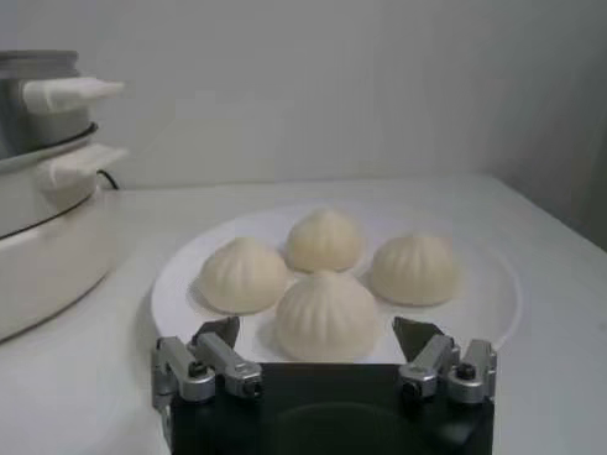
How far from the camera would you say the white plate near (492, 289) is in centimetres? Approximately 33.8 centimeters.
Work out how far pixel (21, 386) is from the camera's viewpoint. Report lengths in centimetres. 29.4 centimeters from the camera.
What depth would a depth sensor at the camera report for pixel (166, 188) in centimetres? 70.5 centimeters or so.
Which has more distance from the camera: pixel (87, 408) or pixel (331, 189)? Pixel (331, 189) is further away.
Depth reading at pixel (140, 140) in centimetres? Estimated at 67.7 centimeters.
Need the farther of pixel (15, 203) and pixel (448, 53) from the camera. Pixel (448, 53), by depth.
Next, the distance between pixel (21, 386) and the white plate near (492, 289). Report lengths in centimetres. My estimate is 37.5 centimeters.
